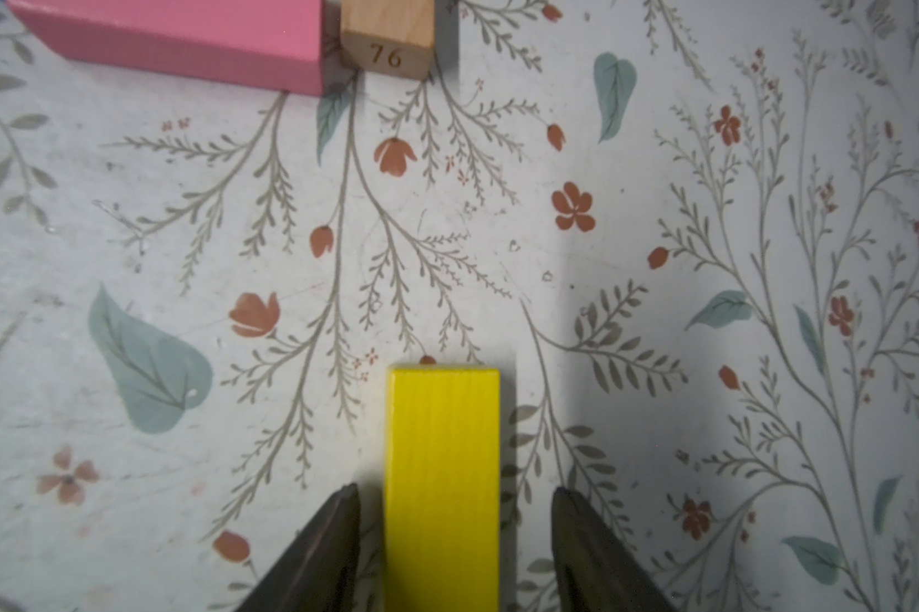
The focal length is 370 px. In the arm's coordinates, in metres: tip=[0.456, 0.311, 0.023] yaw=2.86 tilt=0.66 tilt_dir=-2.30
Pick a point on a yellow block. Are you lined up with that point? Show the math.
Yellow block: pixel (442, 453)
Where the gripper would land, going straight down: (463, 511)
Gap right in the image ~ -0.008 m
Gap up in the image ~ 0.015 m
Image right, in the arm's axes = (cos(yaw), sin(yaw)) = (cos(2.86), sin(2.86)) = (-0.961, 0.278)
Image up, in the arm's axes = (-sin(yaw), cos(yaw)) = (-0.278, -0.961)
Move = gap right * image right + gap up * image up = -0.008 * (-0.961, 0.278) + 0.015 * (-0.278, -0.961) = (0.004, -0.017) m
Target = tip + move = (0.456, 0.311) + (0.004, -0.017) = (0.460, 0.294) m
Distance to move = sqrt(0.004**2 + (-0.017)**2) = 0.017 m
Lined up (within 0.02 m)? 0.017 < 0.02, so yes
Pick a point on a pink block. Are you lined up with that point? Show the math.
Pink block: pixel (224, 26)
Where the gripper would land, going straight down: (463, 511)
Gap right in the image ~ -0.060 m
Gap up in the image ~ 0.107 m
Image right, in the arm's axes = (cos(yaw), sin(yaw)) = (cos(2.86), sin(2.86)) = (-0.961, 0.278)
Image up, in the arm's axes = (-sin(yaw), cos(yaw)) = (-0.278, -0.961)
Move = gap right * image right + gap up * image up = -0.060 * (-0.961, 0.278) + 0.107 * (-0.278, -0.961) = (0.028, -0.120) m
Target = tip + move = (0.456, 0.311) + (0.028, -0.120) = (0.484, 0.191) m
Distance to move = sqrt(0.028**2 + (-0.120)**2) = 0.123 m
Lined up (within 0.02 m)? 0.123 >= 0.02, so no
